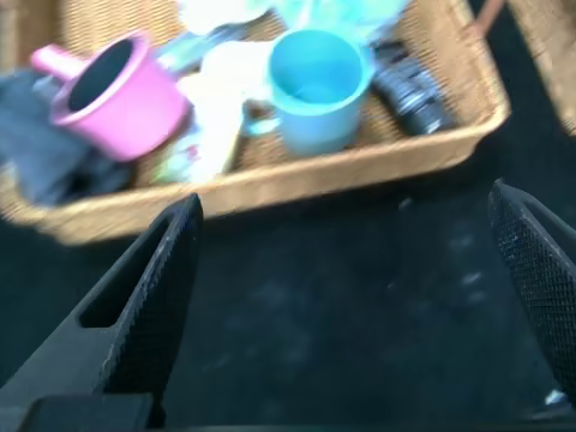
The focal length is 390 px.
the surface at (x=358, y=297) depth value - 33.4 centimetres
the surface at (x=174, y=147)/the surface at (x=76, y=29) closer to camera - The surface at (x=174, y=147)
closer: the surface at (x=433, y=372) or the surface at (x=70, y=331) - The surface at (x=70, y=331)
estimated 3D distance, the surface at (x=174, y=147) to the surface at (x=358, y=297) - 20.5 centimetres
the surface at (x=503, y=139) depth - 37.9 centimetres
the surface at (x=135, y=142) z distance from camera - 30.1 centimetres
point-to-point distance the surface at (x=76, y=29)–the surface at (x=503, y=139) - 45.9 centimetres
